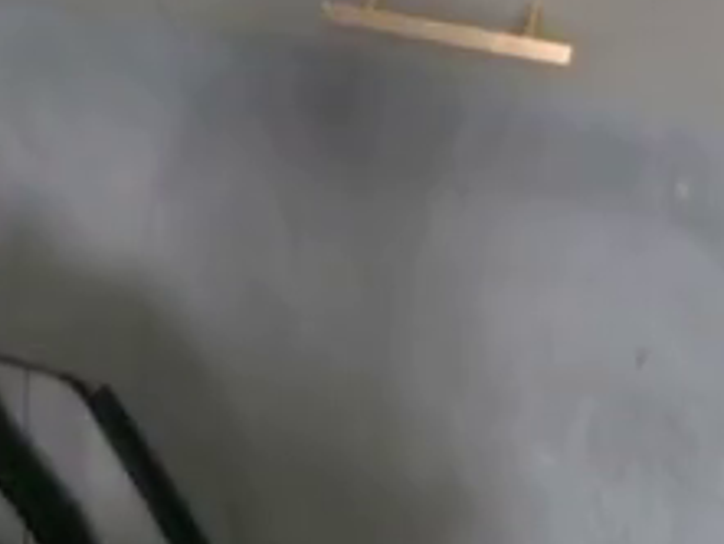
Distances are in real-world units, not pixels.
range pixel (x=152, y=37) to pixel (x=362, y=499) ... 37.9 cm
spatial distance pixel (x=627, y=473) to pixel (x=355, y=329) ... 20.3 cm
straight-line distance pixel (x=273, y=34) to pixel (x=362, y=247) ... 17.9 cm
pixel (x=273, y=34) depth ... 79.8 cm
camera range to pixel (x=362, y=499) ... 74.3 cm
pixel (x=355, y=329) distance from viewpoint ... 75.1 cm
